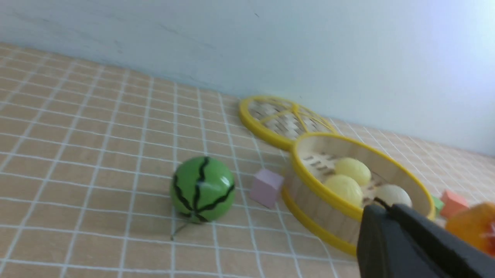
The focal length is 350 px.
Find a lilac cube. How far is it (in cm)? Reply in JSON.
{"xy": [267, 183], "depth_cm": 47.4}
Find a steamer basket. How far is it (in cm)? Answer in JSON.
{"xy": [322, 211], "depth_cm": 45.8}
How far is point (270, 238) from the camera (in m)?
0.436
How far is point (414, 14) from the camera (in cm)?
77.5
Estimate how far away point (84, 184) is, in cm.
41.3
